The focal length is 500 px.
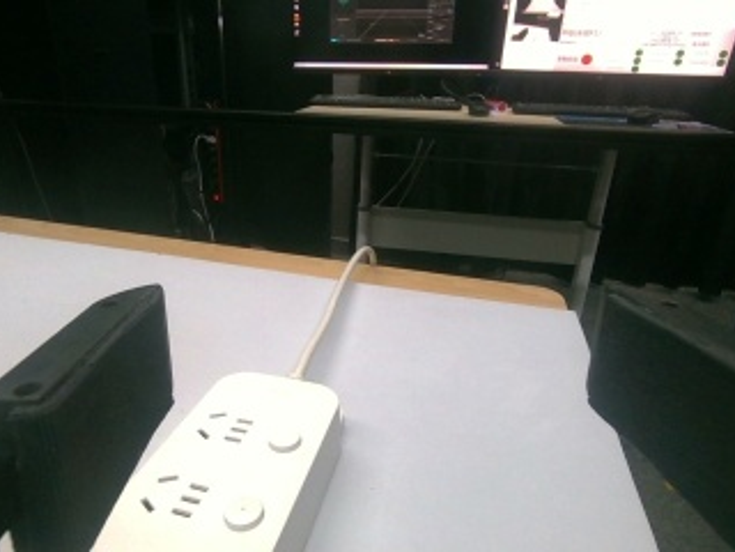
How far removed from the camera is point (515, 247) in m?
1.87

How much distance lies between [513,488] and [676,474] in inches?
7.34

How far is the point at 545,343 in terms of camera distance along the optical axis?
0.39m

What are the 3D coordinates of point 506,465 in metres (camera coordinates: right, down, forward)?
(0.071, 0.097, 0.263)

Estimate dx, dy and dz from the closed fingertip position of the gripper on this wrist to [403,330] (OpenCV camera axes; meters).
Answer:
(0.028, 0.035, 0.279)

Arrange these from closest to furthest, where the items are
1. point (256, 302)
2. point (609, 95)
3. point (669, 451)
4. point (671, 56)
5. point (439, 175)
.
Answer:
point (669, 451), point (256, 302), point (671, 56), point (609, 95), point (439, 175)

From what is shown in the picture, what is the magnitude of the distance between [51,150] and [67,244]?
47.25 inches

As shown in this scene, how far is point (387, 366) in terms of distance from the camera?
34.2 cm

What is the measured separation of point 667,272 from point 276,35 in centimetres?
202.4

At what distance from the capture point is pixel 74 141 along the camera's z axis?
5.009 feet

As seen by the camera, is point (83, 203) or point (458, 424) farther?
point (83, 203)

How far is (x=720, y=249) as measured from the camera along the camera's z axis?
229.7cm

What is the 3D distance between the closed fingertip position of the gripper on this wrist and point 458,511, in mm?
163

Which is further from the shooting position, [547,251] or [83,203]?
[547,251]

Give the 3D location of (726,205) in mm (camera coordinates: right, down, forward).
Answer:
(1512, -296, 2240)

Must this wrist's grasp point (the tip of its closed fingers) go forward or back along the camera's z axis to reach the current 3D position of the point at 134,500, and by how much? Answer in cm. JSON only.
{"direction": "forward", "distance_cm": 7.0}

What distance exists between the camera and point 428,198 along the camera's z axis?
7.782 ft

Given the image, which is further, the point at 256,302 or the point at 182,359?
the point at 256,302

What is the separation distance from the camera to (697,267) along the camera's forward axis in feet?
7.72

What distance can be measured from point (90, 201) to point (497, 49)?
1.42 m

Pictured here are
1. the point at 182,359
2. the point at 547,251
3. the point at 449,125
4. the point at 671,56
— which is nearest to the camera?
the point at 182,359

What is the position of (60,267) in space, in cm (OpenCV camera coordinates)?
(-29.9, -0.8, 46.1)

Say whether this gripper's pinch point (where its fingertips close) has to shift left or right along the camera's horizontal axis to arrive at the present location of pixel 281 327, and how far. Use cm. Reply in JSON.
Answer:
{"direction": "left", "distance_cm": 6.5}

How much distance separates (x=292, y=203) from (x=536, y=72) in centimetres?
118.7

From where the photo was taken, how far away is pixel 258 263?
528 mm

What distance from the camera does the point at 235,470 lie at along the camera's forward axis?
0.20 meters

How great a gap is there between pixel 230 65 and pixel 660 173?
192.1 centimetres
